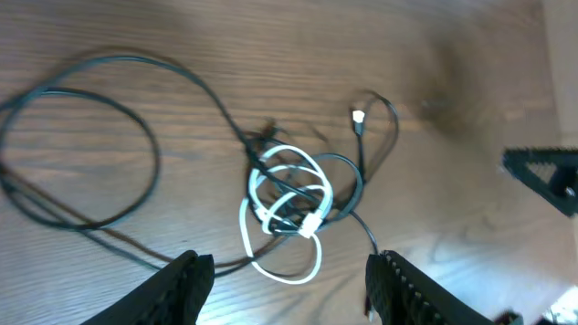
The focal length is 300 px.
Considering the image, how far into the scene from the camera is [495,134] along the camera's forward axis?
0.603 meters

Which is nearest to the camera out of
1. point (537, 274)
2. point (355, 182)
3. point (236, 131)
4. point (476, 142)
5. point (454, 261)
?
point (236, 131)

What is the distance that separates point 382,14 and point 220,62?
28.5cm

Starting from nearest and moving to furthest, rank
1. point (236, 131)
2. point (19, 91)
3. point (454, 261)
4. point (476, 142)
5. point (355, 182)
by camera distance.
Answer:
point (19, 91) < point (236, 131) < point (355, 182) < point (454, 261) < point (476, 142)

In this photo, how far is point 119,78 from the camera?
11.07 inches

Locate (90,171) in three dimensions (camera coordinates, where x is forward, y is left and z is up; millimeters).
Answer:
(266, 178, -8)

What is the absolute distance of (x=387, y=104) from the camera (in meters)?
0.454

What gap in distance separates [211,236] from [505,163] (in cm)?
33.9

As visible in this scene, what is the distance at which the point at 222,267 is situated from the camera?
31.8 cm

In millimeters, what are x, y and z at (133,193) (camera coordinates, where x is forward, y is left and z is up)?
(282, 148, -29)

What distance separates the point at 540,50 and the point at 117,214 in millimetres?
966

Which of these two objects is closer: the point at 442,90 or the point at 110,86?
the point at 110,86

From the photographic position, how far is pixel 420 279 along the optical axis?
7.2 cm

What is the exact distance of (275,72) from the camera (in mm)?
363

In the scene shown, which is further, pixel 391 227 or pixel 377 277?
pixel 391 227

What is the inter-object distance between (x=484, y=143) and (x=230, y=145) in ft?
1.695

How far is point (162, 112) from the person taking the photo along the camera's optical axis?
0.978 feet

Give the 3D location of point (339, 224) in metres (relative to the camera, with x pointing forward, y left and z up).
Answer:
(0.396, -0.067, -0.082)

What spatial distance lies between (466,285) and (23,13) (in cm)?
69.9

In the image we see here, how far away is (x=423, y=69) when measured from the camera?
0.500 meters

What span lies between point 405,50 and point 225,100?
0.323 metres

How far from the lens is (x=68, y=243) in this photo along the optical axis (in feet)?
0.837

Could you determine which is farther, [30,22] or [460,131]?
[460,131]
